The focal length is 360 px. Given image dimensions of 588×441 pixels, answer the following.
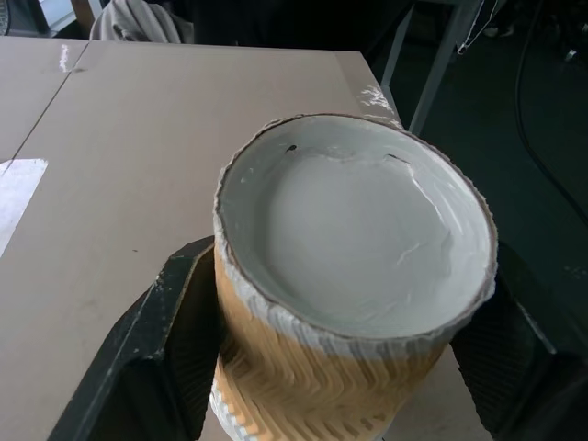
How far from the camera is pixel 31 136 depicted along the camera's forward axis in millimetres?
329

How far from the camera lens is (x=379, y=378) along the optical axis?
0.198ft

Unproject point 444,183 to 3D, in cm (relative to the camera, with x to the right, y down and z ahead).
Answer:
(3.0, -0.8, 7.3)

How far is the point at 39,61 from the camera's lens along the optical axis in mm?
427

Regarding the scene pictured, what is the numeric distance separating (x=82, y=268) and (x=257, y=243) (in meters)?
0.212

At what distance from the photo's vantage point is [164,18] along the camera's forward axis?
0.810 meters

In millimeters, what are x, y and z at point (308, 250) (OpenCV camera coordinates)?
(3, 5, 67)

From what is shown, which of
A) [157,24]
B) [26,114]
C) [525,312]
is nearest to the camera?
[525,312]

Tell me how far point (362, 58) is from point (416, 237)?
50.3 centimetres

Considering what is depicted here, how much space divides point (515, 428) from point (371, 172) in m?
0.054

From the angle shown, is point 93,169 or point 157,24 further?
point 157,24

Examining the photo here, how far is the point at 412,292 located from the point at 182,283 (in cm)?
4.2

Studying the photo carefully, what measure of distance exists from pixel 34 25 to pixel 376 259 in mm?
1332

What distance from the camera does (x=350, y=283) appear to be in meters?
0.063

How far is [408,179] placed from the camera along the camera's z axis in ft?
0.248

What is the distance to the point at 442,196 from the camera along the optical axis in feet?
0.237

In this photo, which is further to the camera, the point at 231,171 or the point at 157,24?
the point at 157,24

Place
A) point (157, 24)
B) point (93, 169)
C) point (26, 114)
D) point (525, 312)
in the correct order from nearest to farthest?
point (525, 312)
point (93, 169)
point (26, 114)
point (157, 24)

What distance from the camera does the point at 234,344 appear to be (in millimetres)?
71

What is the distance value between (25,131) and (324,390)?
38.5cm

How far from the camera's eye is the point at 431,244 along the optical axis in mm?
68

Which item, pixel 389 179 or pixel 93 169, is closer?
pixel 389 179

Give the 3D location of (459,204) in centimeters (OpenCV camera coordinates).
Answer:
(3.2, -0.4, 7.0)
